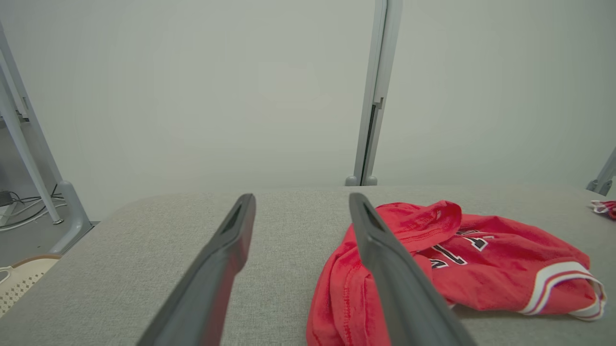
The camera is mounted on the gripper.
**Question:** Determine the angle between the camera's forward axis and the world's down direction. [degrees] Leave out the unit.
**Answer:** 67

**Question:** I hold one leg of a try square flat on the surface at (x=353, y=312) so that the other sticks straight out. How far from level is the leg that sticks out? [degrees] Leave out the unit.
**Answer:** 50

